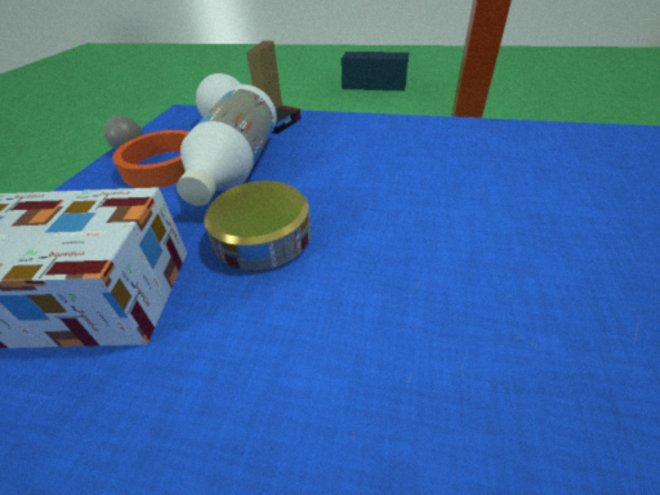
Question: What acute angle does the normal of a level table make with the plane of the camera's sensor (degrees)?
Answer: Roughly 42 degrees.

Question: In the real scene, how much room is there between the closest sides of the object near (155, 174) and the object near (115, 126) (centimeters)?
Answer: Roughly 0.8 cm.

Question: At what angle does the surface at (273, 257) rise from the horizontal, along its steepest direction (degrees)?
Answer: Roughly 90 degrees.

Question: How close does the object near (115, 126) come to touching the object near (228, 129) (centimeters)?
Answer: Roughly 9.8 cm.

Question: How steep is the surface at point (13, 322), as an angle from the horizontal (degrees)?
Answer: Roughly 90 degrees.

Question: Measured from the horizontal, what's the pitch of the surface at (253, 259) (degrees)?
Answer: Roughly 90 degrees.

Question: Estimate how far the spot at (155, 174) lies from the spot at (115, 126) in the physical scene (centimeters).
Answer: Roughly 10.4 cm.

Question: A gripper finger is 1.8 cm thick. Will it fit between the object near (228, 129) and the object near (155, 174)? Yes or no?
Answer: No.

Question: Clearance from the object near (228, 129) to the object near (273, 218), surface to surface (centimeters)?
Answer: Roughly 0.9 cm.

